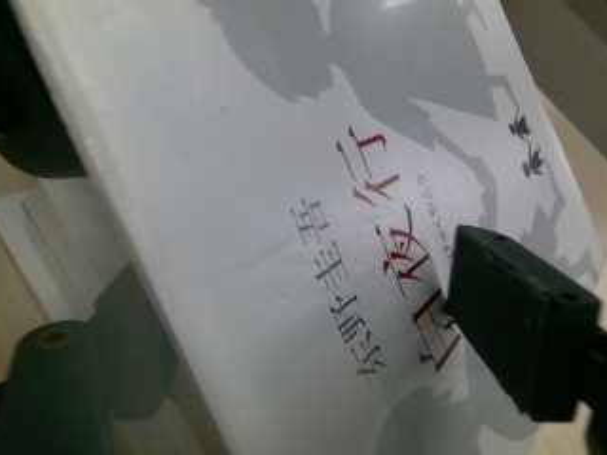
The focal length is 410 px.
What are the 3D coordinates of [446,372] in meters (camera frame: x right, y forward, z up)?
(0.030, 0.088, -0.031)

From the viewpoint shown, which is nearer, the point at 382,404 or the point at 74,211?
the point at 382,404

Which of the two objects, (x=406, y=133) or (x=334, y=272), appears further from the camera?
(x=406, y=133)

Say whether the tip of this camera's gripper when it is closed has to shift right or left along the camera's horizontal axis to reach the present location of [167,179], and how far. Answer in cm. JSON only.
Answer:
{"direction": "left", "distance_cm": 2.4}

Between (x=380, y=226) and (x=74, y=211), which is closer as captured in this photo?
(x=380, y=226)

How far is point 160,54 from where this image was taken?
61 millimetres

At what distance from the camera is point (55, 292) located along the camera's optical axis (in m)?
0.11

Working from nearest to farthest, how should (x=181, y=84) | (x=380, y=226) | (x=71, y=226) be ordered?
1. (x=181, y=84)
2. (x=380, y=226)
3. (x=71, y=226)

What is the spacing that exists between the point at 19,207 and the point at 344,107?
0.10 m

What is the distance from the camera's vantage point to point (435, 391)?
0.278 ft

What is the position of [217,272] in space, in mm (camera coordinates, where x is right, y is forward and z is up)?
(-13, 60, -7)

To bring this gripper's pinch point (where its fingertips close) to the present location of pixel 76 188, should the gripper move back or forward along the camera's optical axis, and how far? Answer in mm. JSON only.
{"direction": "forward", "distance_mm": 18}

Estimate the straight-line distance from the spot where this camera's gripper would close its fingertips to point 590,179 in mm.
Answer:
351

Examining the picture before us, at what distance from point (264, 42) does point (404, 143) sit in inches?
1.58

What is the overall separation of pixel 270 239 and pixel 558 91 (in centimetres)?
149.5

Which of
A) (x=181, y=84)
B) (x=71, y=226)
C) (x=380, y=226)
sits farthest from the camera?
(x=71, y=226)

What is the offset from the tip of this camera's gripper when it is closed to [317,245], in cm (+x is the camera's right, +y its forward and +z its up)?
(-0.2, -3.8, 0.3)

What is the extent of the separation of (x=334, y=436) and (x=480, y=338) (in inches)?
1.42

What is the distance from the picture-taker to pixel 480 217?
11.4 centimetres

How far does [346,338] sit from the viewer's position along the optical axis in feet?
0.24

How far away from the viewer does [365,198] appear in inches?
3.34

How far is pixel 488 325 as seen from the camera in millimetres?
81

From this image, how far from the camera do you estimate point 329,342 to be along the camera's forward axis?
70mm

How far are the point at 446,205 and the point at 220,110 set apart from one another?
61 millimetres

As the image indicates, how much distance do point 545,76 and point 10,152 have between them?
1.52 metres

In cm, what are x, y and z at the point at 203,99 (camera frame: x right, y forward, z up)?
(-1.6, 6.5, 2.0)

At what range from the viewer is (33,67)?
0.05 m
